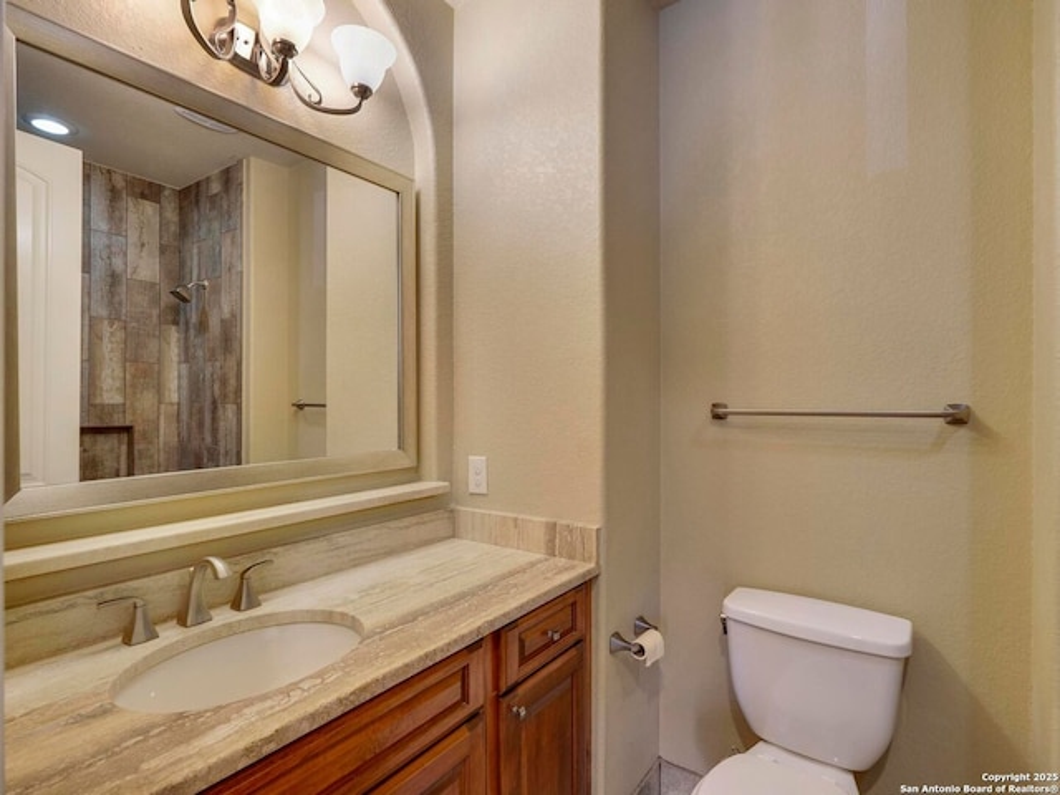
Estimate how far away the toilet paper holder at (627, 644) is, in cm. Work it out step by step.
Opposite edges: (610, 653), (654, 624)
Physical size ≈ 14.8 cm
Apparent size = √((654 − 610)² + (653 − 624)²) = 53 px
Focal length ≈ 560 px
Depth = focal length × physical size ÷ apparent size = 560 × 14.8 ÷ 53 = 156.4 cm
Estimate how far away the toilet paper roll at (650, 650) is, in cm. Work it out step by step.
Opposite edges: (648, 629), (648, 667)
Physical size ≈ 10.9 cm
Apparent size = 667 − 629 = 38 px
Depth = focal length × physical size ÷ apparent size = 560 × 10.9 ÷ 38 = 160.6 cm
